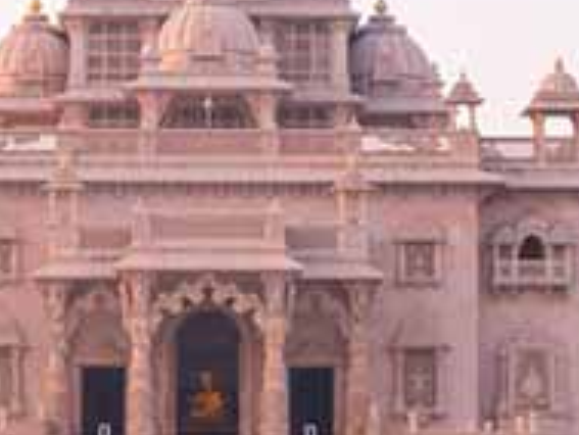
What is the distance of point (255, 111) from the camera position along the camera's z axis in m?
68.2

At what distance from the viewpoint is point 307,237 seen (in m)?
65.2

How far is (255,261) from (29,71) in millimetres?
12129

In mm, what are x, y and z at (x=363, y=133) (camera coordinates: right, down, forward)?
(1369, -1570, 68089)

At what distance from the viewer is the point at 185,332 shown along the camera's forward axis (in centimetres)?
6698

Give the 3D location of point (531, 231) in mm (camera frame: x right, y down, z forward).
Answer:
(4504, 256, 68074)

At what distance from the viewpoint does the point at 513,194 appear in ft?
224

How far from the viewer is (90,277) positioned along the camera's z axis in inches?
2512

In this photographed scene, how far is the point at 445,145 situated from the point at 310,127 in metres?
5.23

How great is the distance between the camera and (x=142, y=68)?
2700 inches

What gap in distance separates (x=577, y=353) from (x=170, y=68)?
926 cm

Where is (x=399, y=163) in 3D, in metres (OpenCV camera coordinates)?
(2.02, -0.98, 67.04)

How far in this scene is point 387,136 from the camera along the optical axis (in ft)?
223

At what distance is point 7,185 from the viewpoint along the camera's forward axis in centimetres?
6649

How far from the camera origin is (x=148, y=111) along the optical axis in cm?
6797

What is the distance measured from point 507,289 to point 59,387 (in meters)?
8.94

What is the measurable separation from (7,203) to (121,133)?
8.00 feet

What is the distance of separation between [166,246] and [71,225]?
2618 millimetres
